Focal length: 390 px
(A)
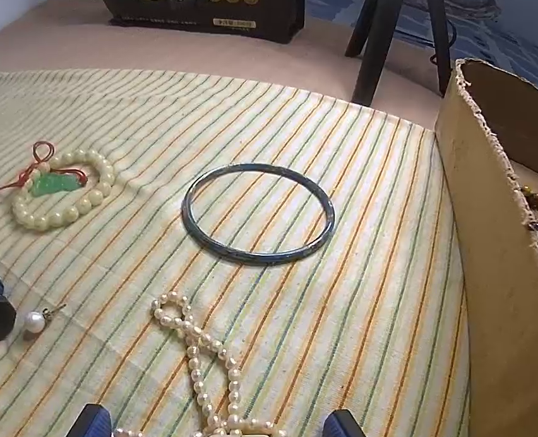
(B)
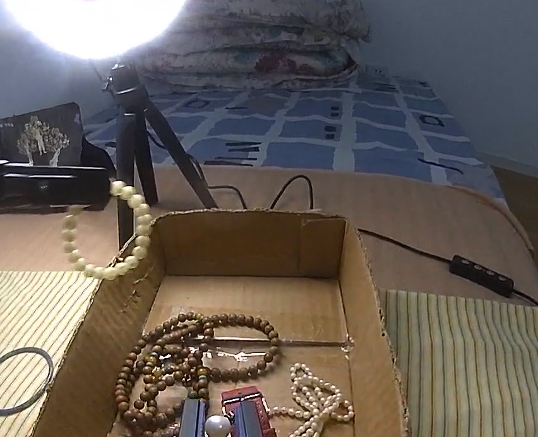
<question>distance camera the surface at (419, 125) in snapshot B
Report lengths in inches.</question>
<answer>About 32.7 inches</answer>
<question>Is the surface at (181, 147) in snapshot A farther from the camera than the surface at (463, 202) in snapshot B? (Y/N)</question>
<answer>N</answer>
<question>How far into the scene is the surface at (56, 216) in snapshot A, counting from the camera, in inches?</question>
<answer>About 6.5 inches</answer>
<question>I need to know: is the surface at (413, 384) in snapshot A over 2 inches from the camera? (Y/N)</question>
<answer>Y</answer>
